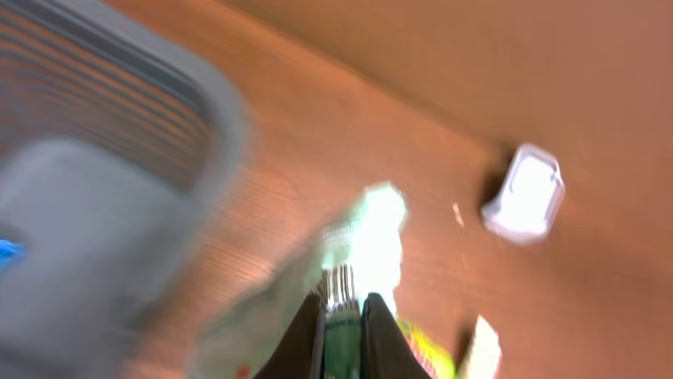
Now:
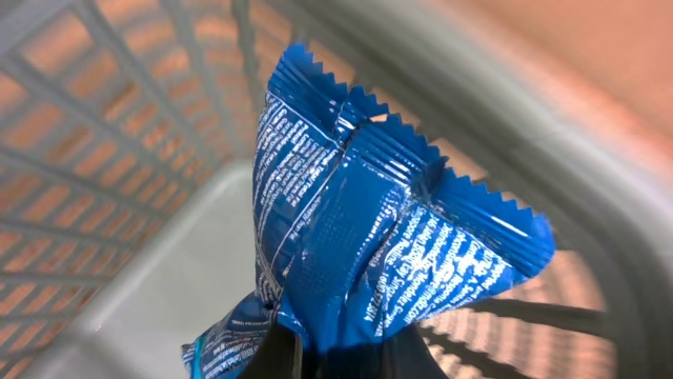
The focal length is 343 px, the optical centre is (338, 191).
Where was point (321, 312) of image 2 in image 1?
moved
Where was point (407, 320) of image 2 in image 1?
moved
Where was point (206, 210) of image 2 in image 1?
[23, 181]
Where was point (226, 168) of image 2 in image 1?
[38, 145]
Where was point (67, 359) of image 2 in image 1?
out of view
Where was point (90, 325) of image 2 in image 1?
out of view
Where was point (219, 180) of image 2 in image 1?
[33, 156]
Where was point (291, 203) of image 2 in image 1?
out of view
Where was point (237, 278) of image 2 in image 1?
[62, 231]
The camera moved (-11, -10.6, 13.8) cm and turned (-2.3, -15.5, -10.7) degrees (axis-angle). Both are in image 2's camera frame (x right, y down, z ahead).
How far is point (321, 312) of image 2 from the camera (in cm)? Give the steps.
Same point in image 1: it moved, so can't triangulate
Estimated depth: about 7.5 cm
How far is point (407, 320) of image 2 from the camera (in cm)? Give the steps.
Same point in image 1: it moved, so can't triangulate
Estimated depth: about 7.3 cm
